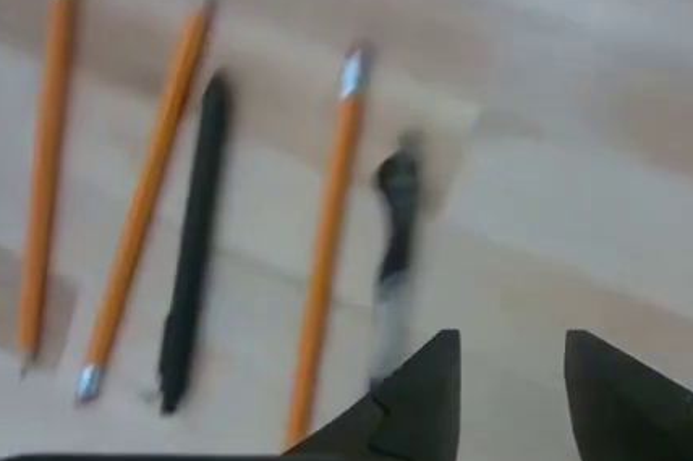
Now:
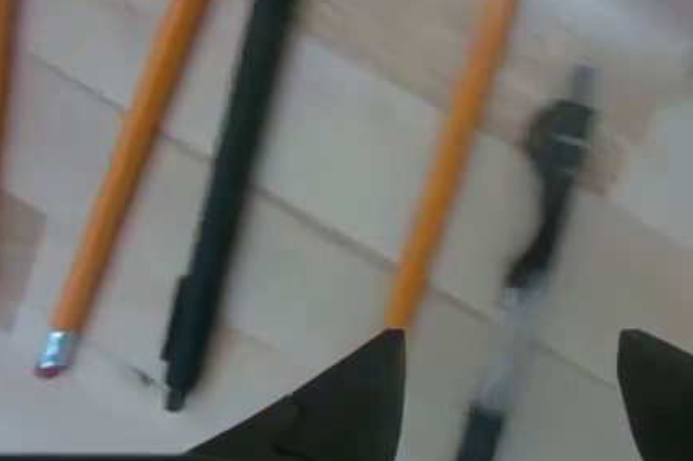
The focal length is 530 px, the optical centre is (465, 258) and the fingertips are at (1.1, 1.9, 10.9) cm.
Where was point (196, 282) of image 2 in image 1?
[178, 315]
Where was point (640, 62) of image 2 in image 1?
[447, 122]
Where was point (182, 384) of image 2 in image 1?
[172, 395]
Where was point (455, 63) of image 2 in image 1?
[330, 141]
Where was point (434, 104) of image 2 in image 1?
[319, 169]
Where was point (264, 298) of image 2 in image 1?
[225, 325]
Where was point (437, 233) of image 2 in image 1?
[331, 257]
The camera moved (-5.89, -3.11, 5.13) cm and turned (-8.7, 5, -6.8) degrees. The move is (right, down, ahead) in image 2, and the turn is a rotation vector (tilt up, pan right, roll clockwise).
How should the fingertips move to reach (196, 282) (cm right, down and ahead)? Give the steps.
In image 1: (178, 315)
Lens distortion: small
Corrected for the turn = (178, 315) rotated by (8.7, -5, 6.8) degrees = (115, 196)
Disparity in y = 196 − 282 = -86 px
Pixels from centre = 196 − 258 = -62 px
Depth = (focal length × move down − pixels from centre × move ahead) / disparity = (530 × (-3.11) − (-62) × 5.13) / (-86) = (-1648.3 − (-318.06)) / (-86) = -1330.24 / (-86) = 15.5 cm
Right of the camera = (x − centre x) × depth / focal length = (196 − 465) × 15.5 / 530 = -7.9 cm
Down from the camera = (y − centre y) × depth / focal length = (282 − 258) × 15.5 / 530 = 0.7 cm
From the fingertips = (right, down, depth) − fingertips = (-7.9, 0.7, 15.5) − (1.1, 1.9, 10.9) = (-9.0, -1.2, 4.6) cm
Between the fingers? no
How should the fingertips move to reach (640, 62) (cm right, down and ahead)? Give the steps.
In image 1: (447, 122)
Lens distortion: small
Corrected for the turn = (447, 122) rotated by (8.7, -5, 6.8) degrees = (420, 27)
Disparity in x = 420 − 640 = -220 px
Pixels from centre = 420 − 465 = -45 px
Depth = (focal length × move right − pixels from centre × move ahead) / disparity = (530 × (-5.89) − (-45) × 5.13) / (-220) = (-3121.7 − (-230.85)) / (-220) = -2890.85 / (-220) = 13.1 cm
Right of the camera = (x − centre x) × depth / focal length = (640 − 465) × 13.1 / 530 = 4.3 cm
Down from the camera = (y − centre y) × depth / focal length = (62 − 258) × 13.1 / 530 = -4.8 cm
From the fingertips = (right, down, depth) − fingertips = (4.3, -4.8, 13.1) − (1.1, 1.9, 10.9) = (3.2, -6.7, 2.2) cm
Between the fingers? no
